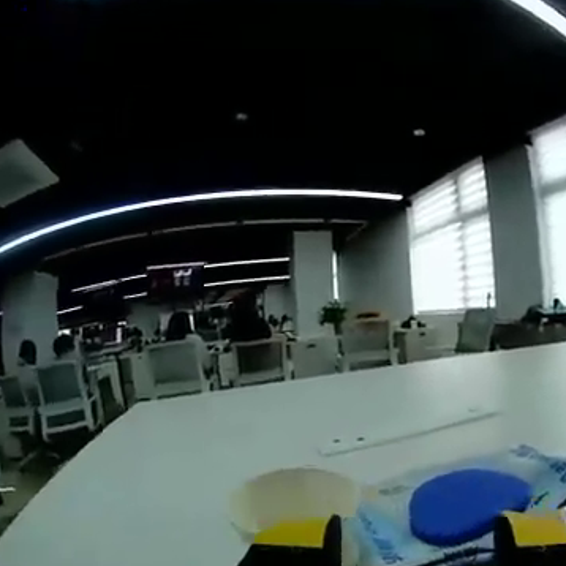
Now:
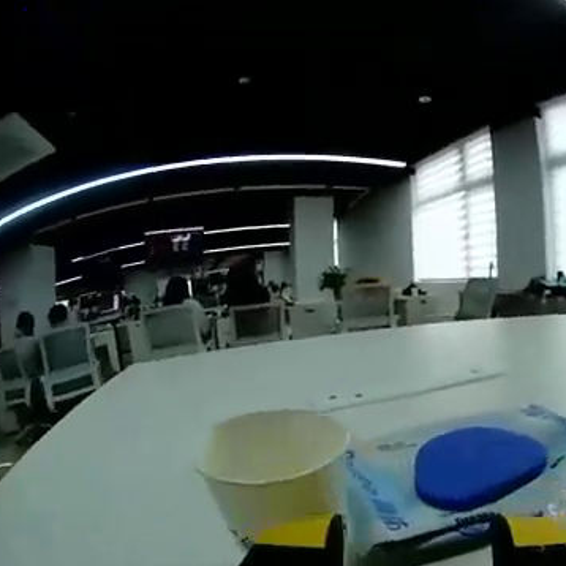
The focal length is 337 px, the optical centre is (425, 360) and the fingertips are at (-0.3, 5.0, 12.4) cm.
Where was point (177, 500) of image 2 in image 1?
[195, 539]
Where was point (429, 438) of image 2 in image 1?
[422, 481]
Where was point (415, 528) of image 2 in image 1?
[409, 562]
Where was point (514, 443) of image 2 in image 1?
[501, 483]
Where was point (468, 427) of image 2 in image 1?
[460, 470]
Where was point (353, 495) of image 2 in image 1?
[356, 536]
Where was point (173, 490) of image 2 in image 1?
[190, 530]
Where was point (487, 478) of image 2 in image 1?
[475, 515]
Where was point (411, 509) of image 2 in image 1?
[406, 545]
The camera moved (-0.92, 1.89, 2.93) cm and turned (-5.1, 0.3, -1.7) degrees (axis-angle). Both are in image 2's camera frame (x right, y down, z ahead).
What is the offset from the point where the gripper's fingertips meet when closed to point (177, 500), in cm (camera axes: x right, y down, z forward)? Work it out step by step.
Match in image 1: (195, 539)
Lens distortion: too large to triangulate
Depth: about 19.5 cm
Right of the camera: about -19.6 cm
Down from the camera: about 11.1 cm
From the fingertips = (right, down, depth) - fingertips = (-19.6, 11.1, 19.5) - (-0.3, 5.0, 12.4) = (-19.3, 6.1, 7.1) cm
If I closed now, would that point be between the fingertips? no
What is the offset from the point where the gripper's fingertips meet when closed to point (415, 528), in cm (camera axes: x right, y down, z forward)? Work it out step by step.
Match in image 1: (409, 562)
Lens distortion: too large to triangulate
Depth: about 16.4 cm
Right of the camera: about -0.5 cm
Down from the camera: about 9.0 cm
From the fingertips = (right, down, depth) - fingertips = (-0.5, 9.0, 16.4) - (-0.3, 5.0, 12.4) = (-0.2, 4.0, 4.0) cm
If I closed now, would that point be between the fingertips? no
